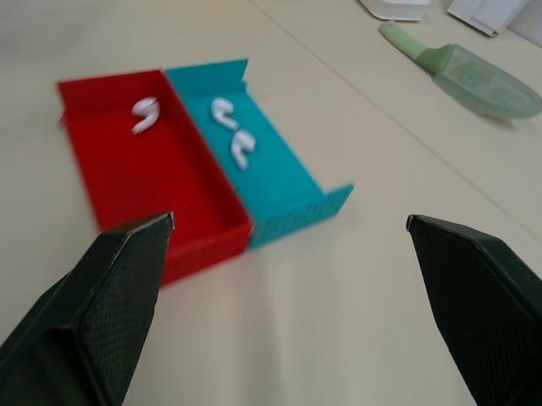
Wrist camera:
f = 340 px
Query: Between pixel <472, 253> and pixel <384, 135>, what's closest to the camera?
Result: pixel <472, 253>
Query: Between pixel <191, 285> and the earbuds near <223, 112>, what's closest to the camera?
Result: pixel <191, 285>
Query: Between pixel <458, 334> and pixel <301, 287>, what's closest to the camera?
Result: pixel <458, 334>
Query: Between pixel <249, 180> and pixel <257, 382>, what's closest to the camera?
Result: pixel <257, 382>
